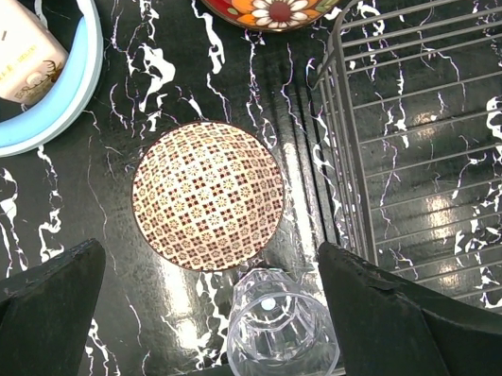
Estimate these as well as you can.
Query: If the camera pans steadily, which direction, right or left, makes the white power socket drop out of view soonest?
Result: right
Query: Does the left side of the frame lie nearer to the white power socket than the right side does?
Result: yes
